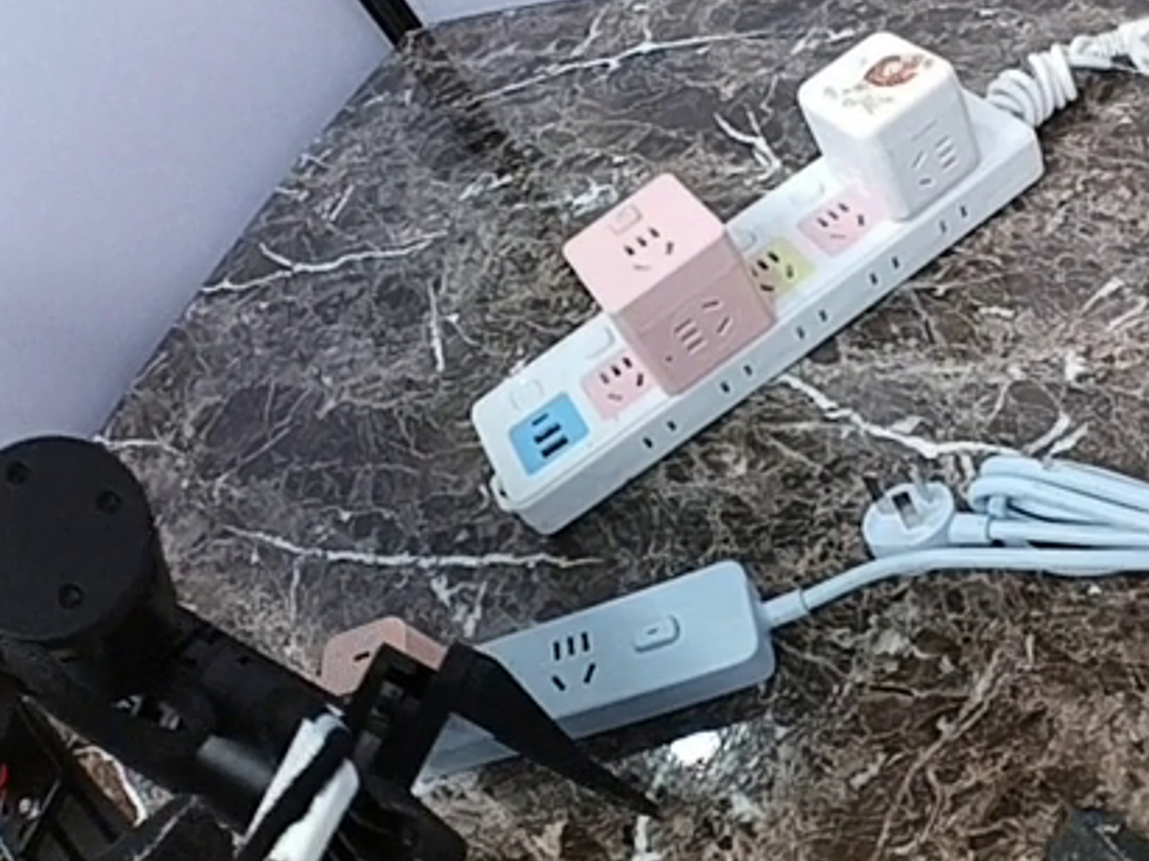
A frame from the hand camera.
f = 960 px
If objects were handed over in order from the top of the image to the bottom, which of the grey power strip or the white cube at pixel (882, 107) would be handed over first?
the white cube
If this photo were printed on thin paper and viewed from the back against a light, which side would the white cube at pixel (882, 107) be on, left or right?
left
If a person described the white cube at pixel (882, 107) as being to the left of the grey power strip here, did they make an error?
yes
